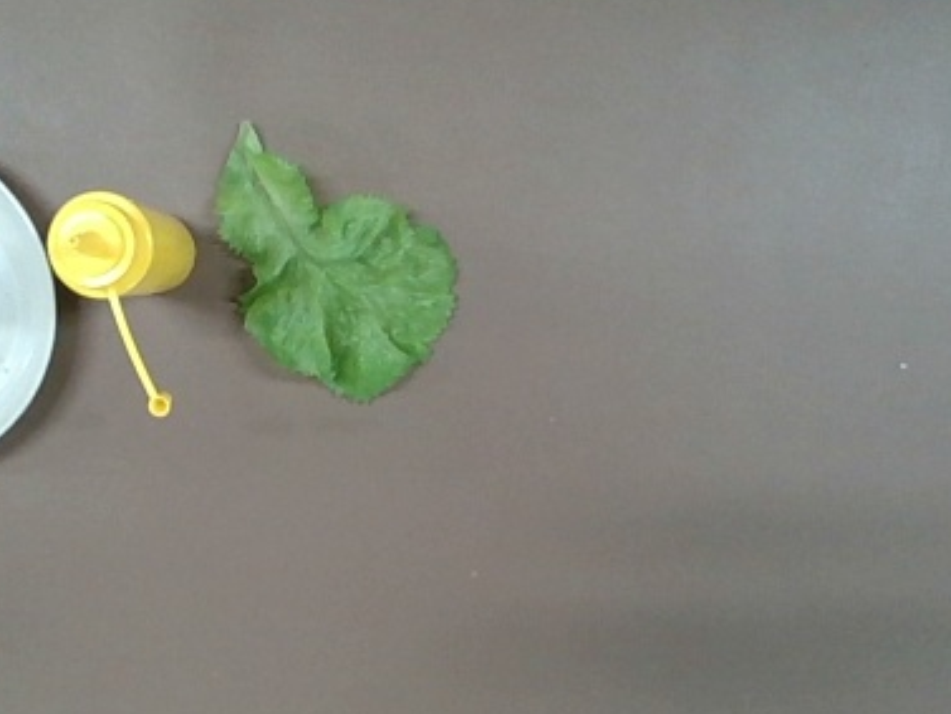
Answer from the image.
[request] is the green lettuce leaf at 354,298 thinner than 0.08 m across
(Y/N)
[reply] N
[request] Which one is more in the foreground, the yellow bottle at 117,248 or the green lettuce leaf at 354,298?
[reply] yellow bottle
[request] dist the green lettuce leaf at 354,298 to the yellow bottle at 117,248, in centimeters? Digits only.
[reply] 17.5
